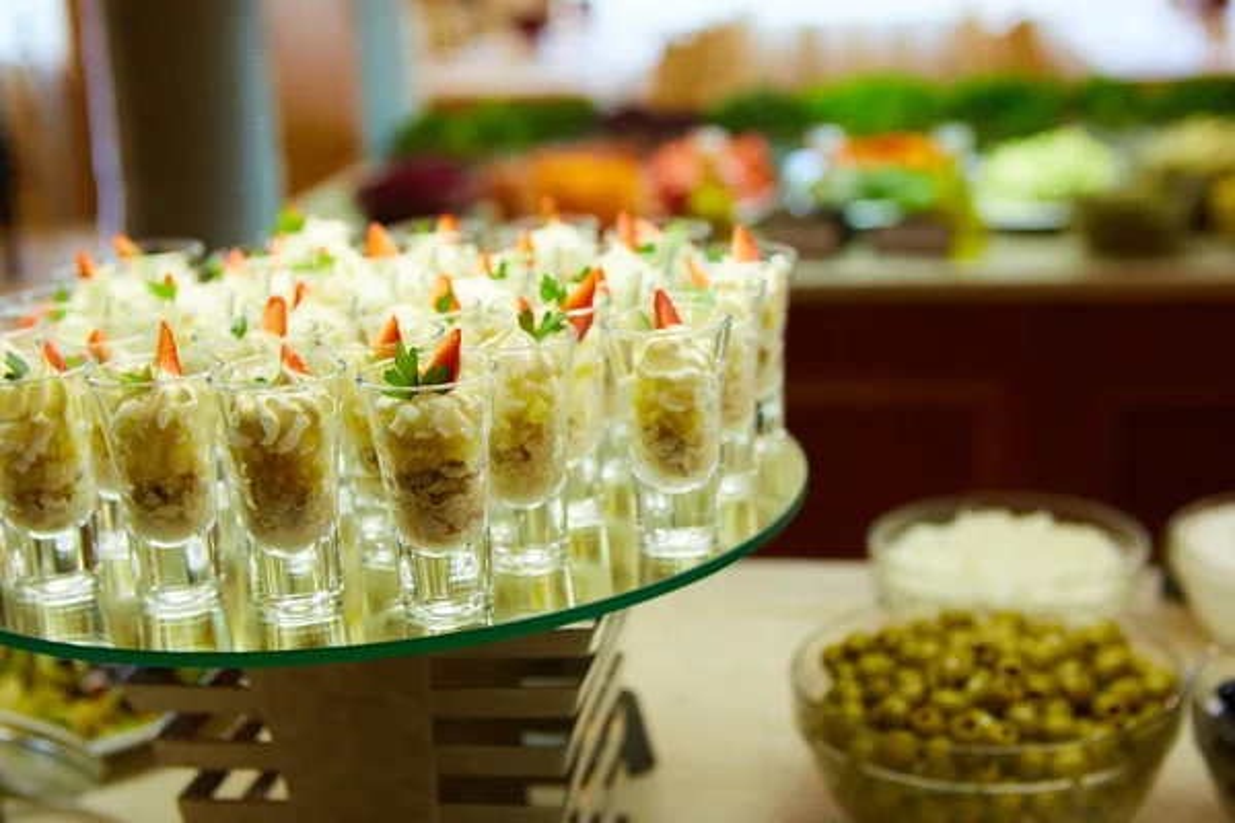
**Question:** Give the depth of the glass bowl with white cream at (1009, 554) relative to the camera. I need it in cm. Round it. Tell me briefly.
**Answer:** Close to 123 centimeters.

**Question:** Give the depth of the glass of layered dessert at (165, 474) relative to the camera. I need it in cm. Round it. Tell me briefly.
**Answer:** Close to 87 centimeters.

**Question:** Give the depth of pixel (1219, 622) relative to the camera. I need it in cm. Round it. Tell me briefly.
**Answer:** Close to 118 centimeters.

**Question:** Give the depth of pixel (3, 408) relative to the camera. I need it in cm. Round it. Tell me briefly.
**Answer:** Close to 88 centimeters.

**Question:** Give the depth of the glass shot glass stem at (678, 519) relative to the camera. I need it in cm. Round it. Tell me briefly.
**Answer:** Close to 92 centimeters.

